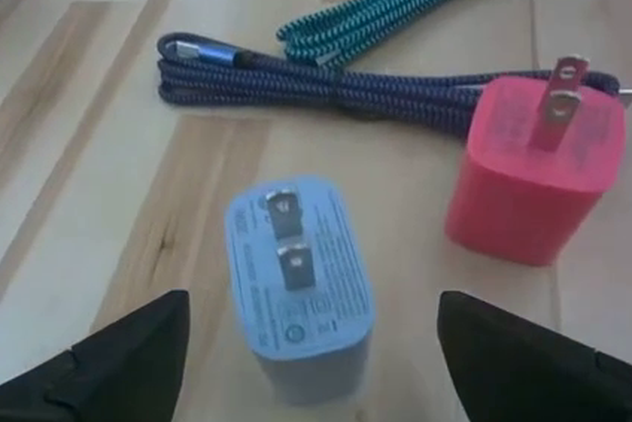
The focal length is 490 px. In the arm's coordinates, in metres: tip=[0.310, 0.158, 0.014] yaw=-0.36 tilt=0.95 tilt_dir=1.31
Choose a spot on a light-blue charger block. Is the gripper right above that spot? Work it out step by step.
Light-blue charger block: pixel (298, 285)
Where the gripper would land: (317, 308)
Gap right in the picture ≈ -0.003 m
Gap up in the picture ≈ 0.000 m
Picture right, in the arm's axes = (cos(yaw), sin(yaw)) = (cos(-0.36), sin(-0.36)) = (0.936, -0.352)
Picture up, in the arm's axes = (-sin(yaw), cos(yaw)) = (0.352, 0.936)
Move = gap right × picture right + gap up × picture up = -0.003 × (0.936, -0.352) + 0.000 × (0.352, 0.936) = (-0.003, 0.001) m
Target = tip + move = (0.310, 0.158) + (-0.003, 0.001) = (0.307, 0.159) m
Length of the move = √((-0.003)² + 0.001²) = 0.003 m
Lined up (within 0.02 m)? 0.003 < 0.02, so yes
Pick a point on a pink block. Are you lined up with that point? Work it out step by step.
Pink block: pixel (532, 170)
Where the gripper would land: (317, 308)
Gap right in the picture ≈ 0.053 m
Gap up in the picture ≈ 0.030 m
Picture right, in the arm's axes = (cos(yaw), sin(yaw)) = (cos(-0.36), sin(-0.36)) = (0.936, -0.352)
Picture up, in the arm's axes = (-sin(yaw), cos(yaw)) = (0.352, 0.936)
Move = gap right × picture right + gap up × picture up = 0.053 × (0.936, -0.352) + 0.030 × (0.352, 0.936) = (0.060, 0.009) m
Target = tip + move = (0.310, 0.158) + (0.060, 0.009) = (0.370, 0.167) m
Length of the move = √(0.060² + 0.009²) = 0.061 m
Lined up (within 0.02 m)? 0.061 ≥ 0.02, so no
